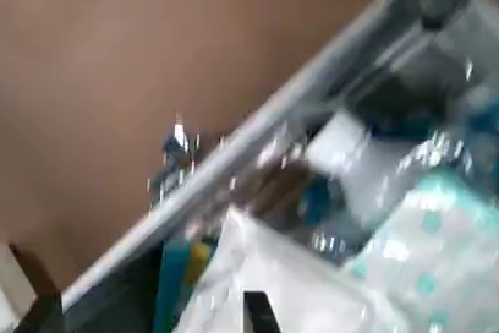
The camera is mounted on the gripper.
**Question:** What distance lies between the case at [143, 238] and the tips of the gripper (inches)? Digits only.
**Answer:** 2.3

